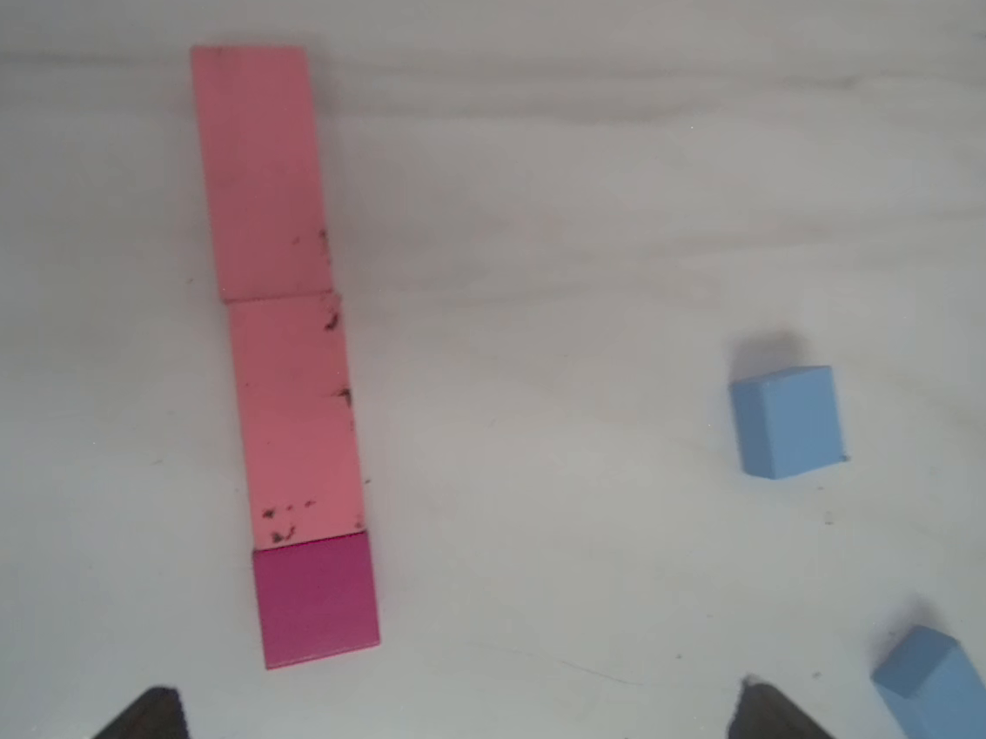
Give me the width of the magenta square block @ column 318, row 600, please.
3.0 centimetres wide.
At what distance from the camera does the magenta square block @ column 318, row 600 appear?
Depth: 15.3 centimetres.
